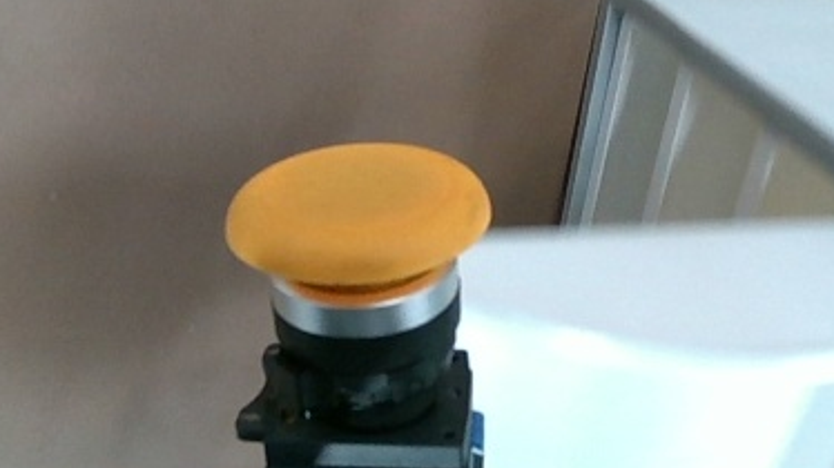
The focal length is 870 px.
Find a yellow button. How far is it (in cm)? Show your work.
Position in the image: (346, 217)
Opposite edges: (228, 216), (489, 216)
Size in the image = 489 - 228 = 261 px
Real size ≈ 3.9 cm
Distance = focal length × real size / size in the image = 870 × 3.9 / 261 = 13.0 cm
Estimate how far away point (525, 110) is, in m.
0.465
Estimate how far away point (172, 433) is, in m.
0.543
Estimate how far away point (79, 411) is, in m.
0.520
